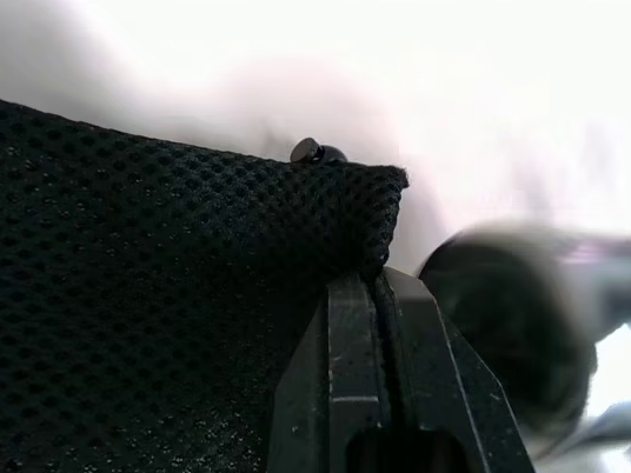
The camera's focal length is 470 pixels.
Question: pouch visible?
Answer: Yes.

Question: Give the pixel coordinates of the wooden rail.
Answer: Not found.

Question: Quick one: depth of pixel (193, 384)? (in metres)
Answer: 0.098

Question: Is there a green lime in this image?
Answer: No.

